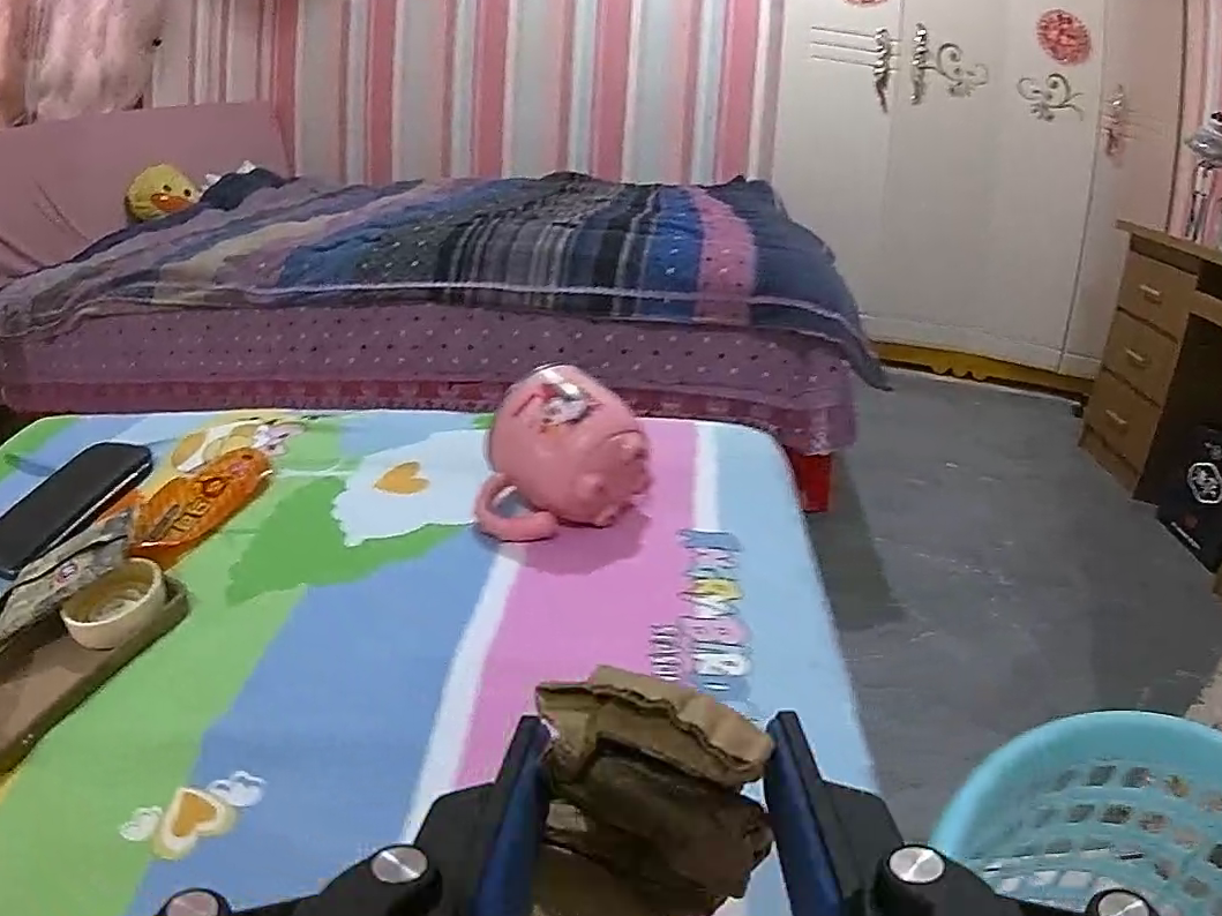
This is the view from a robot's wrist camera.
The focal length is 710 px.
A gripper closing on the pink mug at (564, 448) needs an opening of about 9.0 cm.
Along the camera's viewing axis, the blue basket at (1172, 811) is 26.0 cm out.
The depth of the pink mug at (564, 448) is 36.6 cm.
